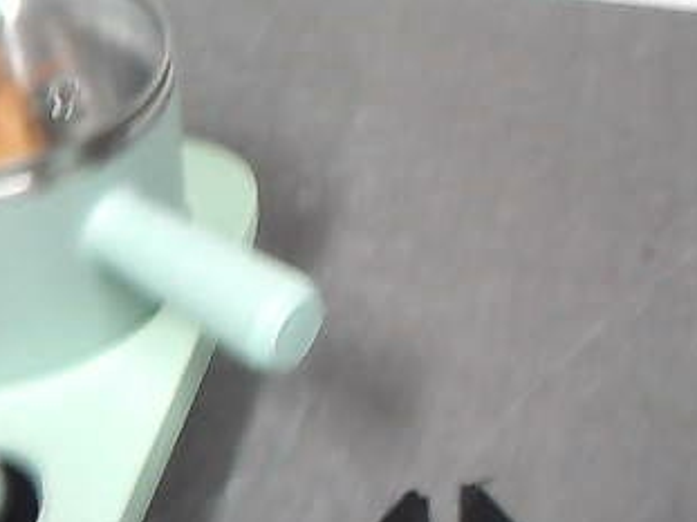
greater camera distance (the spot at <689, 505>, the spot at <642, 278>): the spot at <642, 278>
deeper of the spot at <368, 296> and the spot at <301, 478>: the spot at <368, 296>
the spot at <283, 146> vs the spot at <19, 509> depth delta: 10 inches
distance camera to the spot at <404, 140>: 24 inches
